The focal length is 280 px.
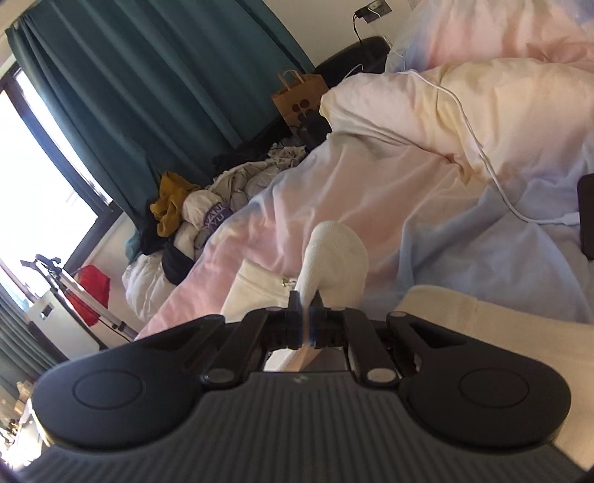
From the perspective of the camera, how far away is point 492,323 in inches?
5.27

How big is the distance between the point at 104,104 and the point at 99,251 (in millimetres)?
801

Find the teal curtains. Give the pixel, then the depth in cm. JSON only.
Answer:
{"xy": [149, 93], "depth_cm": 117.4}

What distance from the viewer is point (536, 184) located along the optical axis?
19.3 cm

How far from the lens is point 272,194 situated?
0.443 m

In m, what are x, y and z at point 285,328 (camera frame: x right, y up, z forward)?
(-0.006, -0.036, 0.097)

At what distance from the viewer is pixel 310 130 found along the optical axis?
0.880 m

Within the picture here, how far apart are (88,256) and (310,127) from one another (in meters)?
1.387

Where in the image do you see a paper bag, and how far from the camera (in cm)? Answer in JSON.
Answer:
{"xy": [297, 97], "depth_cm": 126.2}

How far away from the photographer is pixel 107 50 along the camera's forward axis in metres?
0.987

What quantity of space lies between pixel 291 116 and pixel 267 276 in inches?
48.69

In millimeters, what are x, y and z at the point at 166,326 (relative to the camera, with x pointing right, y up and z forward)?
(-218, -155, 390)

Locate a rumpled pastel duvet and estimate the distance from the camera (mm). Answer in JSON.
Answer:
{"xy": [427, 178], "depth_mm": 303}

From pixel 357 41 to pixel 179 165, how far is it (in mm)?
1137

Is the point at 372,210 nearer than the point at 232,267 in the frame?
Yes

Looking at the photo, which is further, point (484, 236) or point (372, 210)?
point (372, 210)

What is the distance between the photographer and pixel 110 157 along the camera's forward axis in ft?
3.583

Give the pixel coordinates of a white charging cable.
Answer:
[479, 149]

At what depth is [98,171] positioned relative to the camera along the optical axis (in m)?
1.048

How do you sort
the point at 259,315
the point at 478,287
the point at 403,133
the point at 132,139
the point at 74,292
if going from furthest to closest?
1. the point at 132,139
2. the point at 74,292
3. the point at 403,133
4. the point at 478,287
5. the point at 259,315

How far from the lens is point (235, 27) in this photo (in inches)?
51.19
